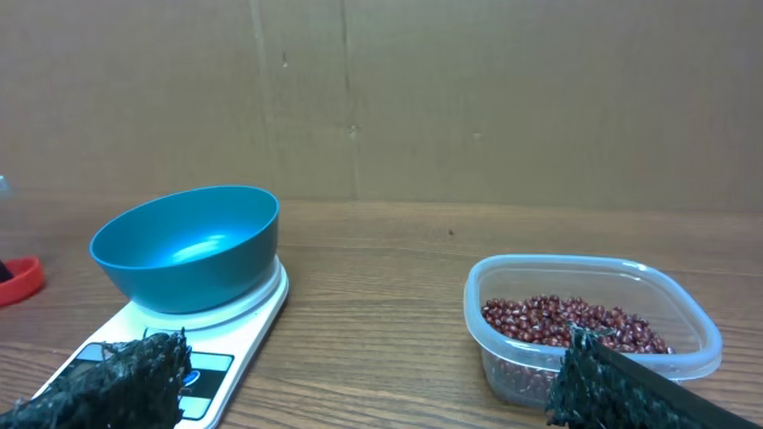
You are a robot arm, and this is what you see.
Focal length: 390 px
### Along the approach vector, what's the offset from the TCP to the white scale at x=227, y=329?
196 mm

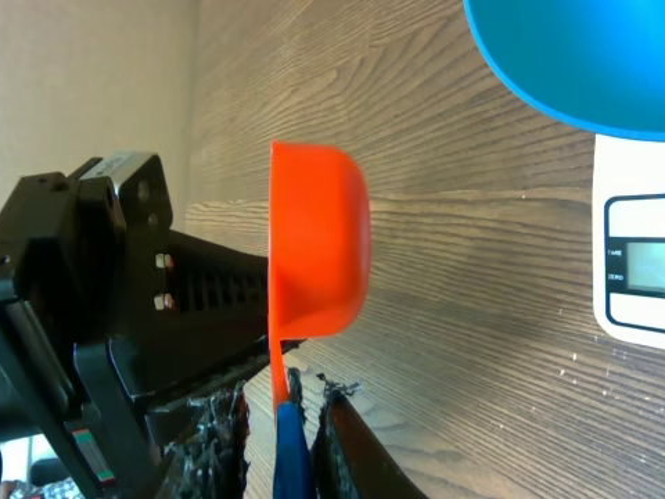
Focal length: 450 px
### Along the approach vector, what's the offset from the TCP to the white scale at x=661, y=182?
99 mm

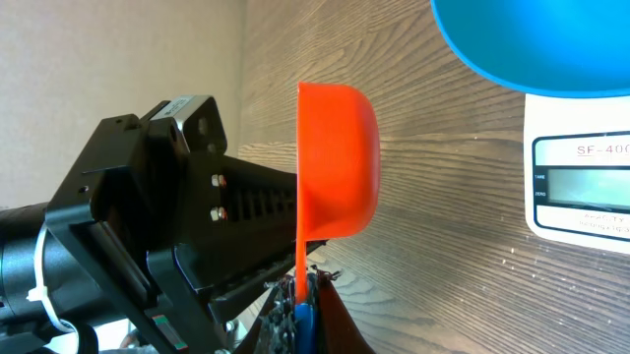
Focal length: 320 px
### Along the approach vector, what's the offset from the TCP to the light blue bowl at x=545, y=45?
105 mm

